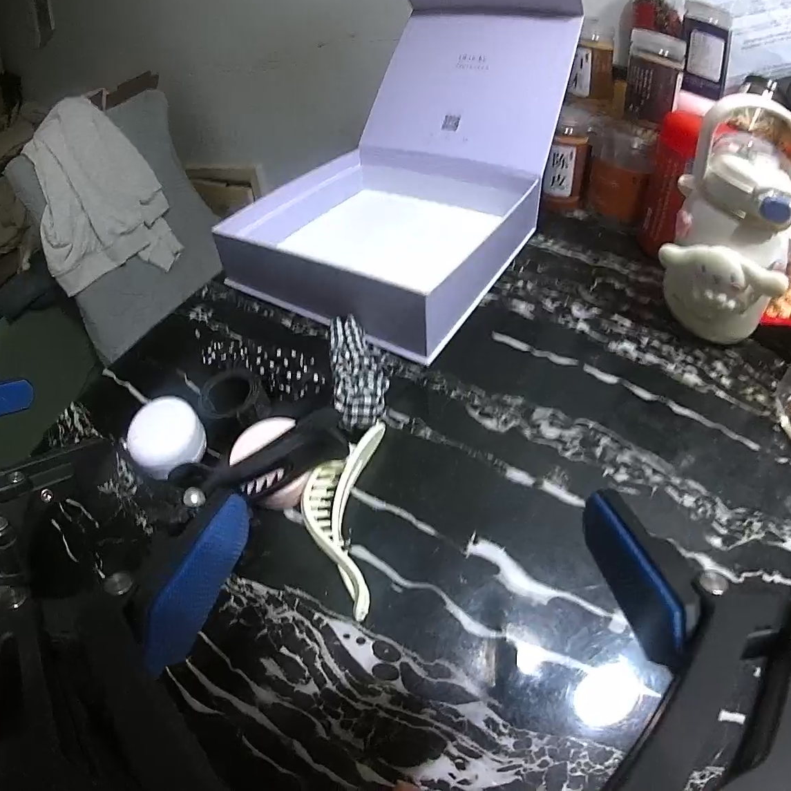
1. If a push sent the black-and-white gingham fabric bow sliding away from the red canister, which direction would it head from the camera's viewpoint, left or right?
left
2. Which half, bottom or top, does the red canister occupy after the frame is given a three-quarter turn anticlockwise?
bottom
3. Suppose the image is mirrored top-to-bottom; is the black-and-white gingham fabric bow then positioned lower in it than the red canister?
no
4. Reading the picture upward from its lower edge, which comes last, the black-and-white gingham fabric bow or the red canister?
the red canister
